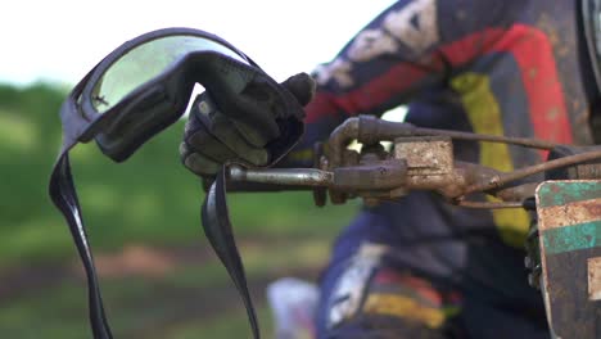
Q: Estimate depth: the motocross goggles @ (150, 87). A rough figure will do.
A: 1.55 meters.
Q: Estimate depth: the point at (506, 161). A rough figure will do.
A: 2.22 meters.
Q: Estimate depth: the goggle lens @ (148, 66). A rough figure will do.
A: 1.58 meters.
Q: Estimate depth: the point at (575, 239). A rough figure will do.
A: 1.60 meters.
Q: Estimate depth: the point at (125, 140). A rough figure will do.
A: 1.61 meters.
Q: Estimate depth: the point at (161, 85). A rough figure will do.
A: 1.55 meters.
